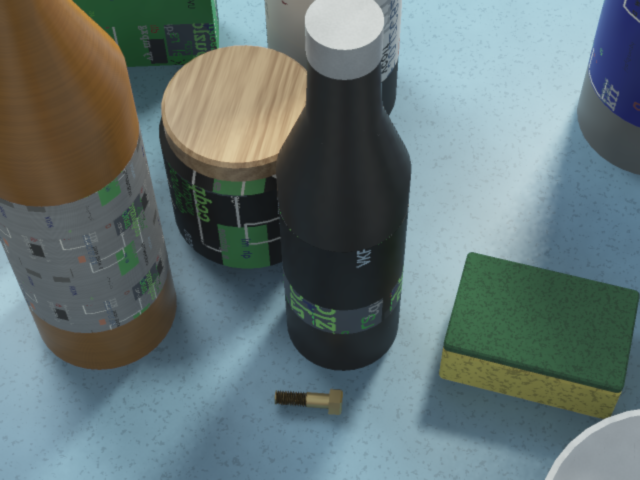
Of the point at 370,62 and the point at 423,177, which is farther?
the point at 423,177

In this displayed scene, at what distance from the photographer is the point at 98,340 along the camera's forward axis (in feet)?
2.020

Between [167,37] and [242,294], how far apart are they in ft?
0.568

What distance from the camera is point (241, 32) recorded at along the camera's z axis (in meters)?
0.771

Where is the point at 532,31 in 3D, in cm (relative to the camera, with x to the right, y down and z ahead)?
(13.3, -13.1, 76.8)

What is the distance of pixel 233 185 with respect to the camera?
1.999 ft

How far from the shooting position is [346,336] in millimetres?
609

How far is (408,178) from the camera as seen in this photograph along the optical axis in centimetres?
53.5

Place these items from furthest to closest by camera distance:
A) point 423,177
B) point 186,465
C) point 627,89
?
point 423,177
point 627,89
point 186,465

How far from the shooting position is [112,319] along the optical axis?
0.602 m

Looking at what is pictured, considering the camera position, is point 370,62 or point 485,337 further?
point 485,337

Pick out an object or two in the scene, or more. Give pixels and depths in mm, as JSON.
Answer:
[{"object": "sponge", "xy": [540, 335], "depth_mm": 607}, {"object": "jar", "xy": [230, 150], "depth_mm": 601}]

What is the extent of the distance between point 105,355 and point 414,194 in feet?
0.651

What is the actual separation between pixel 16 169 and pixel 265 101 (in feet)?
0.526

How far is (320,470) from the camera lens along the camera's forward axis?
0.610 meters

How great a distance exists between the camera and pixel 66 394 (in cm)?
63.4

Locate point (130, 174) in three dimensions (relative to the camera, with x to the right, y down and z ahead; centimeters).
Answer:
(-8.3, -2.9, 53.5)

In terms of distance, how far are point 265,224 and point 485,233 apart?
131 millimetres
